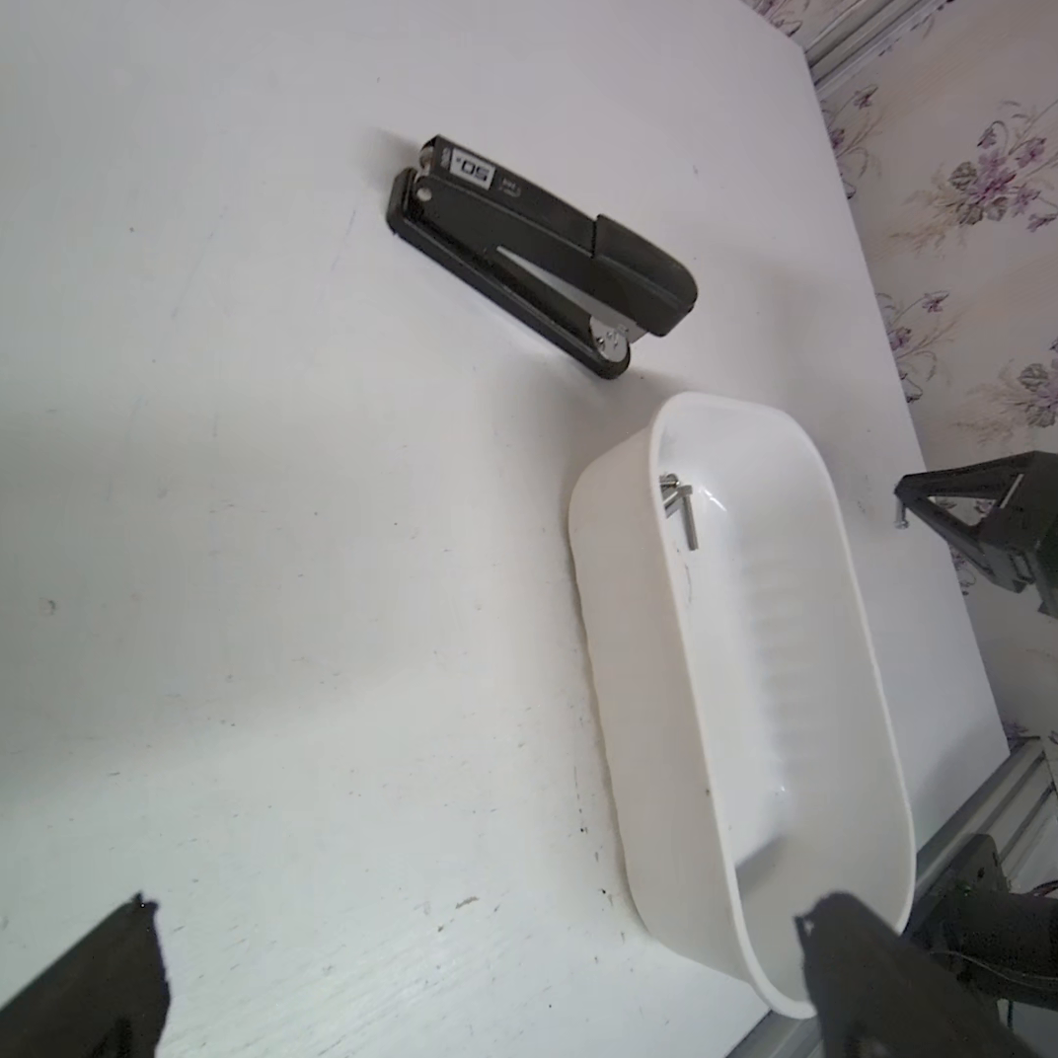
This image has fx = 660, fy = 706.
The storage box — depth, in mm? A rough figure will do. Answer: 309
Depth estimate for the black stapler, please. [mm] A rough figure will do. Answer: 313
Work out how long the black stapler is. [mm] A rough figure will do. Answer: 143
